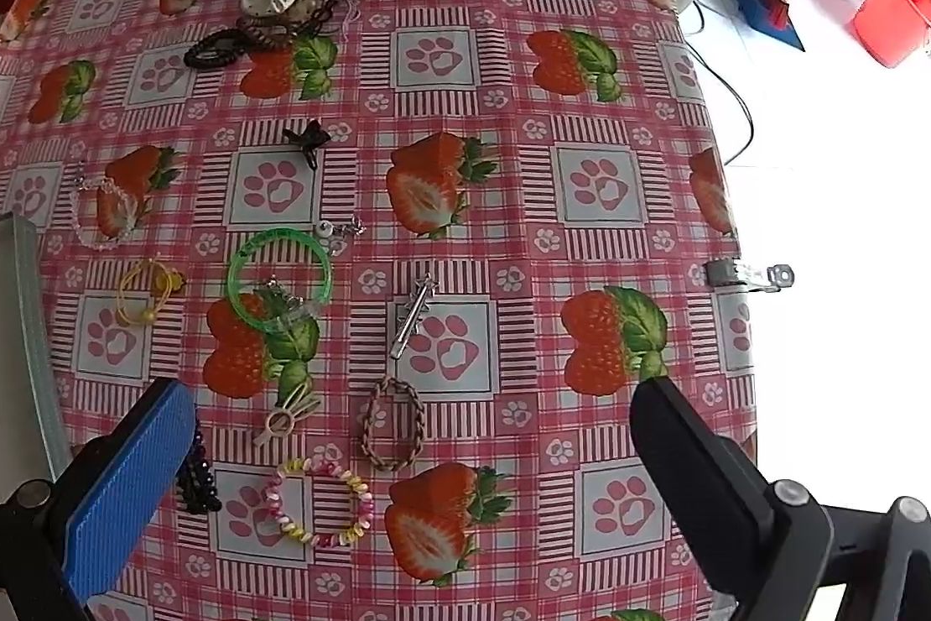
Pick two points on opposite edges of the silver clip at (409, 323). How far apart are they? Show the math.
Physical span ~ 6.3 cm
Edge pixels: (396, 359), (429, 274)
Span in pixels = sqrt((429 - 396)**2 + (359 - 274)**2) = 91 px
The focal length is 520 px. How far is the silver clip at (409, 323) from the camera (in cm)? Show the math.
Distance = focal length * physical span / span in pixels = 520 * 6.3 / 91 = 36.0 cm
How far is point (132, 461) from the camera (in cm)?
8.2
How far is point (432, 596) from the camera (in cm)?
28.9
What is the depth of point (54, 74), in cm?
45.0
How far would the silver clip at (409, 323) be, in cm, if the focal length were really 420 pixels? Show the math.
Distance = focal length * physical span / span in pixels = 420 * 6.3 / 91 = 29.1 cm
